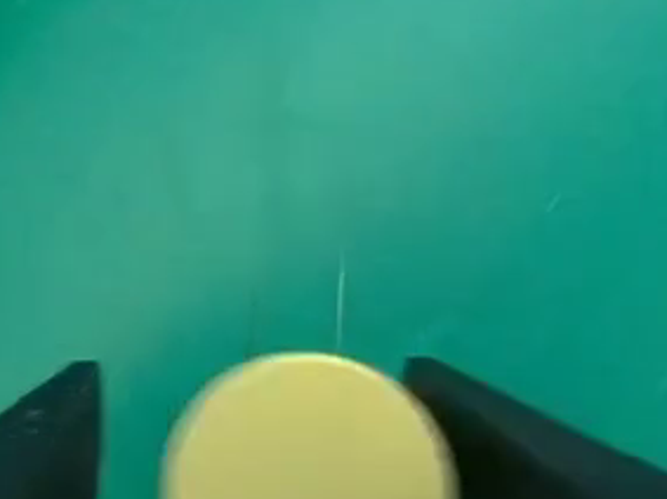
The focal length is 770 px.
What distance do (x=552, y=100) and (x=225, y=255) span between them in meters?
0.064

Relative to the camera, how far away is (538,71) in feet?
0.480

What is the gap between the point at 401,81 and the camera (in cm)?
14.3

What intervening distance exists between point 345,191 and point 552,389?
0.049m

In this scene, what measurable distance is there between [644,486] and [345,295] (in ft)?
0.231

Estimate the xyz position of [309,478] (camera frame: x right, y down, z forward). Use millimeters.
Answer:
(-2, 19, 64)

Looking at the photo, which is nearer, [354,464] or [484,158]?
[354,464]

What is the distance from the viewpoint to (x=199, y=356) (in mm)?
134

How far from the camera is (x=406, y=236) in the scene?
14.0cm

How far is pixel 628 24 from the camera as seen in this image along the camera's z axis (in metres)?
0.149

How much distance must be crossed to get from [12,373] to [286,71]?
7.4 cm

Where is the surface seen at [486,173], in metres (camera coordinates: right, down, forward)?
(0.026, -0.013, 0.143)

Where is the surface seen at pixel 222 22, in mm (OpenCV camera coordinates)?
(-21, -42, 139)

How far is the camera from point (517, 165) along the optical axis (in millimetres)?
144

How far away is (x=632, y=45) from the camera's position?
0.489ft

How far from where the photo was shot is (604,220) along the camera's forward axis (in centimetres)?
14.5

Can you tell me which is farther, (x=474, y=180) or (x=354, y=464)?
(x=474, y=180)

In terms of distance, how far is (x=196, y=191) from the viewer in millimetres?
136

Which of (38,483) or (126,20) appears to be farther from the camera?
(126,20)

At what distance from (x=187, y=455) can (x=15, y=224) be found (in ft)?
0.276
